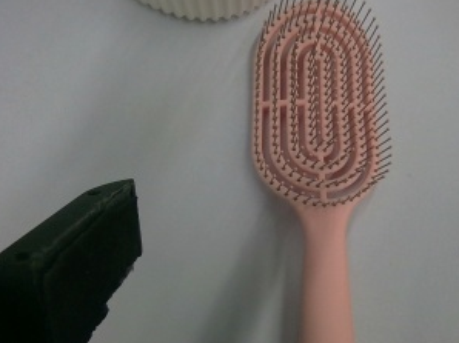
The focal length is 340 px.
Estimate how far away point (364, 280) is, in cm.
18.1
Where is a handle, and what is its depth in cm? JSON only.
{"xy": [325, 320], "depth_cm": 15.2}
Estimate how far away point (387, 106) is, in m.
0.205
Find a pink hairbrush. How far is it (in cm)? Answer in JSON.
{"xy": [321, 139], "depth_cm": 18.1}
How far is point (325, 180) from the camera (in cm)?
17.2
